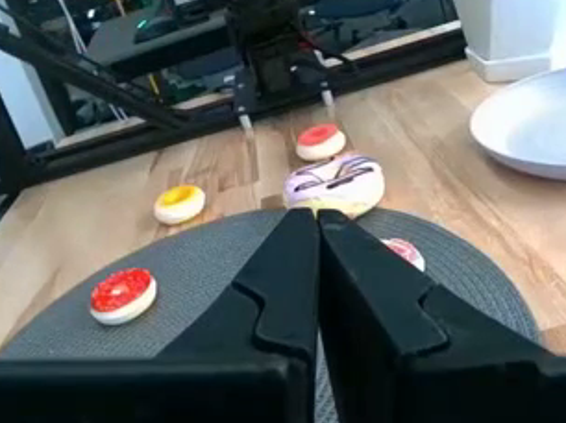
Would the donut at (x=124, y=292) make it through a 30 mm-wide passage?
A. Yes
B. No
B. No
